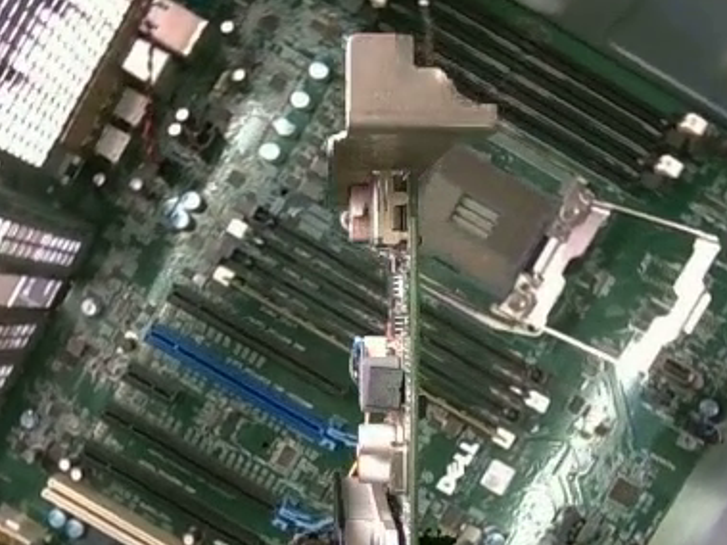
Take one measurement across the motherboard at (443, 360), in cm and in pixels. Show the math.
Physical size ≈ 30.4 cm
Opposite edges: (71, 176), (684, 480)
Size in the image = √((684 − 71)² + (480 − 176)²) = 684 px
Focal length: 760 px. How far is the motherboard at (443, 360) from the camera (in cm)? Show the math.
Distance = focal length × physical size / size in the image = 760 × 30.4 / 684 = 33.8 cm
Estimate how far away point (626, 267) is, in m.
0.337
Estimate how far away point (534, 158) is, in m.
0.335
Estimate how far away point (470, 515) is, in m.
0.341
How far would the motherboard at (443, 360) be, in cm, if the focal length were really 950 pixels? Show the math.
Distance = focal length × physical size / size in the image = 950 × 30.4 / 684 = 42.2 cm
